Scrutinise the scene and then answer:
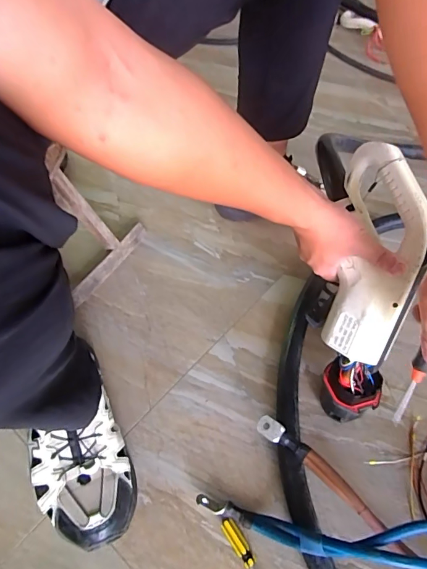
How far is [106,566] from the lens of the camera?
1.536 feet

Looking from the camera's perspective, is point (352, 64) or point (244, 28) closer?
point (244, 28)

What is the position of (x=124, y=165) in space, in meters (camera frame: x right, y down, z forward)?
(-0.060, -0.081, 0.277)

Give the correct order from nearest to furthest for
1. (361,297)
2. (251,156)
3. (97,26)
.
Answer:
1. (97,26)
2. (251,156)
3. (361,297)

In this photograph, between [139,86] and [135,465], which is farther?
[135,465]

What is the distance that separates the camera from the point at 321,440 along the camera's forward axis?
0.54 metres

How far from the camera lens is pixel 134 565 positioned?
18.33 inches

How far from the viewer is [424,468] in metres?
0.51

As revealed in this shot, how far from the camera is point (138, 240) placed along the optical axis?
758 mm

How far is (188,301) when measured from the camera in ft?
2.21

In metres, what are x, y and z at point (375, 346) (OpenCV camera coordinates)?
(0.185, 0.070, 0.448)

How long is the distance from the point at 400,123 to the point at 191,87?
0.93 m

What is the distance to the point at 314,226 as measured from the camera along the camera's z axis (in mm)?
406

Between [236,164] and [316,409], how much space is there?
1.274 feet

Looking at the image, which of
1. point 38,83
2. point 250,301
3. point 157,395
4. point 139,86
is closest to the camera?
point 38,83

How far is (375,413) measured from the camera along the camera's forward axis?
0.56m

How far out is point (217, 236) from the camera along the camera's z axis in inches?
30.23

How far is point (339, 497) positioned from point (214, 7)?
23.90 inches

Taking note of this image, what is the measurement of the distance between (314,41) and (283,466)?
1.878ft

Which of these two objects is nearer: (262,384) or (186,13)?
(186,13)

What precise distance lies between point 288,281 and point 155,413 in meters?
0.31

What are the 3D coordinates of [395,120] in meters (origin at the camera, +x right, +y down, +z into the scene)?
(0.481, -0.433, 1.029)

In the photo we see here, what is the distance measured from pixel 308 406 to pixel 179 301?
0.867ft
